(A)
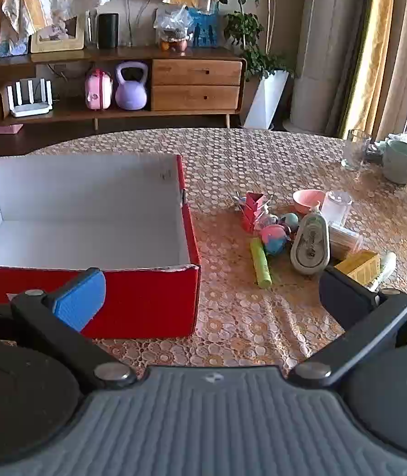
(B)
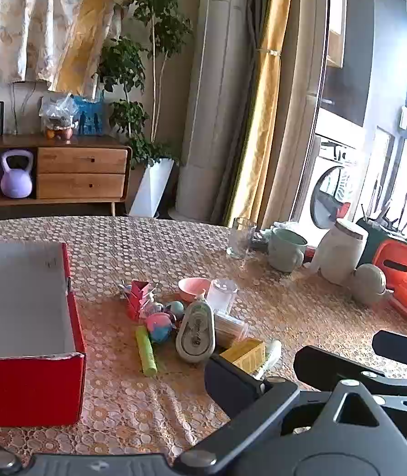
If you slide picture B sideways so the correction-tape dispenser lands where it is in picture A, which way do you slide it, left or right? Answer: right
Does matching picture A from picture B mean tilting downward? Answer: yes
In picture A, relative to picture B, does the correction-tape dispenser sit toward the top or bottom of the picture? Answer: top
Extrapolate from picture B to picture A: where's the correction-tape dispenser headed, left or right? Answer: right
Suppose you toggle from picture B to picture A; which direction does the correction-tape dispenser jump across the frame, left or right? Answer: right
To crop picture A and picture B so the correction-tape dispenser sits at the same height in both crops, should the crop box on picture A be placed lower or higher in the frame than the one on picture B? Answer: higher
